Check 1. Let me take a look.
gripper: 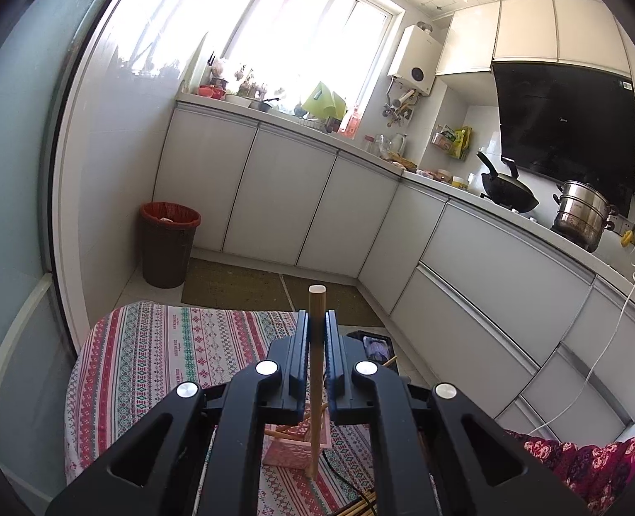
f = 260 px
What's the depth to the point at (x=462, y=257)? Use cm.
Roughly 89.4 cm

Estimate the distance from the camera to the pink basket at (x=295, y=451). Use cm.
Roughly 25.7 cm

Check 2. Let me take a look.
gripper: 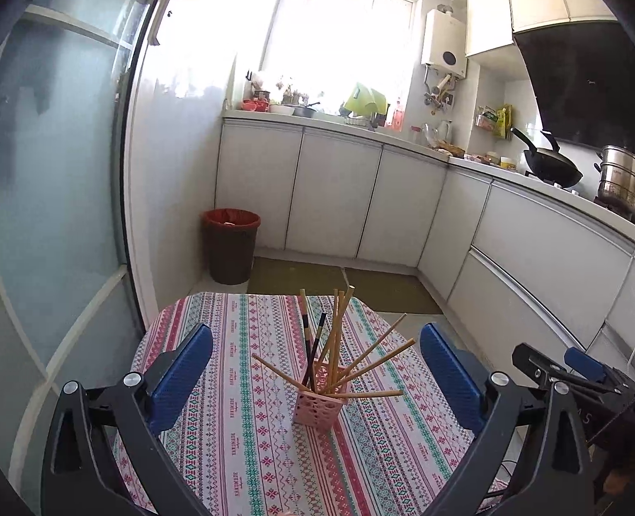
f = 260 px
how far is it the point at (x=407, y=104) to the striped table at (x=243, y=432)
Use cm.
Roughly 199.2 cm

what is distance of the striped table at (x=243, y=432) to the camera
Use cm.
Roughly 32.7 cm

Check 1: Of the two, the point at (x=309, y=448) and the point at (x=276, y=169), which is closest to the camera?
The point at (x=309, y=448)

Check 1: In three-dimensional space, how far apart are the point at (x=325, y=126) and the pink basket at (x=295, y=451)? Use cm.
Roughly 164.4 cm

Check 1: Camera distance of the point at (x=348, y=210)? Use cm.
Roughly 131.4 cm

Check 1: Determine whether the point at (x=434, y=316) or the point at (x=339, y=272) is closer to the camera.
The point at (x=434, y=316)

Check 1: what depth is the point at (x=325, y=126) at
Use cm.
Roughly 148.7 cm

